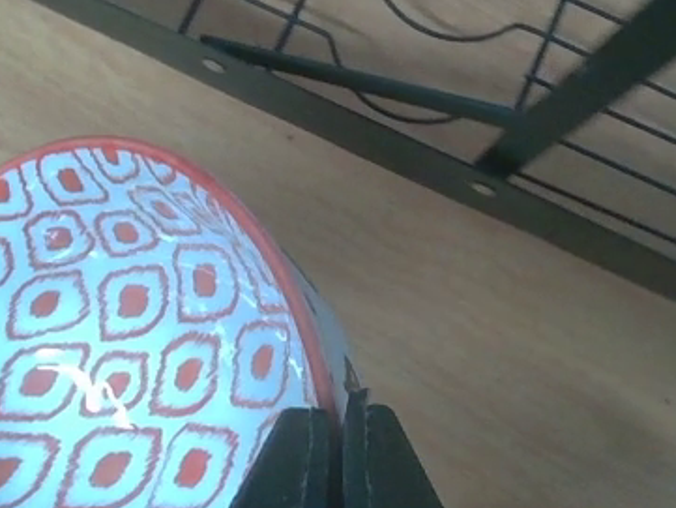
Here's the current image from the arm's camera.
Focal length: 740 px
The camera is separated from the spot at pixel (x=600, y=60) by 13.6cm.
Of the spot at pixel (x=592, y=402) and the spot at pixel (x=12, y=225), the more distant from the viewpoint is the spot at pixel (x=592, y=402).
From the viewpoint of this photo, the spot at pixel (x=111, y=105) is 28.7cm away.
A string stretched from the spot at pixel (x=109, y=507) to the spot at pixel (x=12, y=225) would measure 6.1cm.
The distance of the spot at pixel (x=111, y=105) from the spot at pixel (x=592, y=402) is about 21.8cm.
